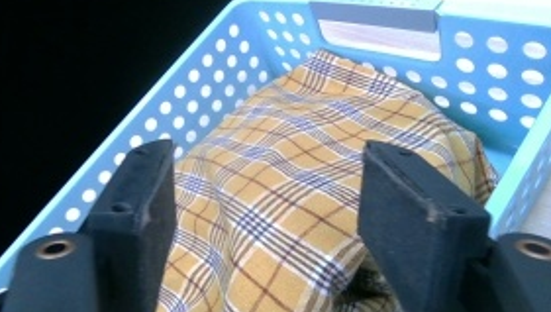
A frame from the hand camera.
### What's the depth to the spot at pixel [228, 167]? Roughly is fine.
207 mm

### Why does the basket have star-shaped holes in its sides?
The holes in the basket's sides are actually round, not star-shaped.

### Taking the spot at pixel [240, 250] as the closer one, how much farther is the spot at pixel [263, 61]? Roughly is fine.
175 mm

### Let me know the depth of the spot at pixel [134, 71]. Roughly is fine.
1119 mm

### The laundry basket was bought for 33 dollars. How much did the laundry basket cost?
The laundry basket cost 33 dollars.

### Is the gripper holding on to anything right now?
Nothing clearly gripped; its jaws are open

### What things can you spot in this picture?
There's a plaid cloth, a basket with round holes, and a pair of dark gripper jaws.

